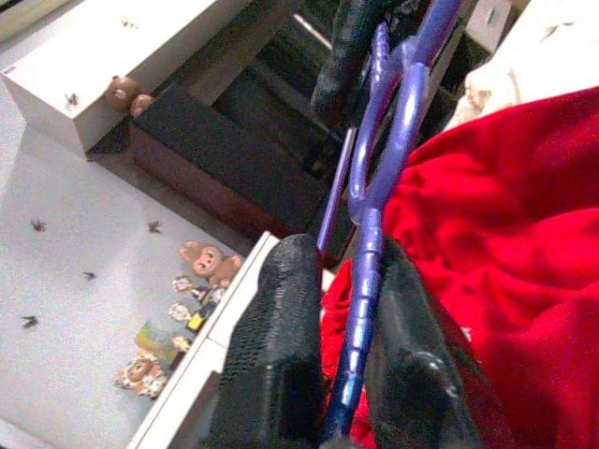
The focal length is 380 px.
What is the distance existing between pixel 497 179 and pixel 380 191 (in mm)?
166

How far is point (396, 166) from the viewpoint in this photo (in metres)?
0.08

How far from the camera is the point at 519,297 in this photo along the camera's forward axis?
0.541 ft

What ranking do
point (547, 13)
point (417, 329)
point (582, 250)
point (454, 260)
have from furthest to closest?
point (547, 13), point (454, 260), point (582, 250), point (417, 329)

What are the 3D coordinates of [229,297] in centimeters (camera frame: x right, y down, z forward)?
(-20.4, 20.7, 106.3)

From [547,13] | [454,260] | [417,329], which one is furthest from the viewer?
[547,13]

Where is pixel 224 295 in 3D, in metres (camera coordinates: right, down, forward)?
(-0.222, 0.200, 1.071)

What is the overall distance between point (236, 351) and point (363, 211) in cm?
4.0

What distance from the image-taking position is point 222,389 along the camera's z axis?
0.06 m

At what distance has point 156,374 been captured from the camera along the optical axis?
1.19m

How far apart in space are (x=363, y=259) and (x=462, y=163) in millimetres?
183

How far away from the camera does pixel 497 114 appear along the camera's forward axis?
0.22 m

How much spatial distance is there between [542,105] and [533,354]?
140mm

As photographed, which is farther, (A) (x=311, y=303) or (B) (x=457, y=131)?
(B) (x=457, y=131)

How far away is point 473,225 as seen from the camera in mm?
221

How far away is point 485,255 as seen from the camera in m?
0.21

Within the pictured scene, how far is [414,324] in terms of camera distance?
0.06 m

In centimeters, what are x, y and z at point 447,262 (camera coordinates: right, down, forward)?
(8.6, 2.3, 22.5)

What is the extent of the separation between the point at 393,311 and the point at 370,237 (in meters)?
0.02

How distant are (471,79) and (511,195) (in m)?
0.36

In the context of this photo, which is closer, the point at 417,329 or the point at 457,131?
the point at 417,329

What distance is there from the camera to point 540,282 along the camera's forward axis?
167 millimetres

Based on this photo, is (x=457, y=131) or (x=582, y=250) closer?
(x=582, y=250)
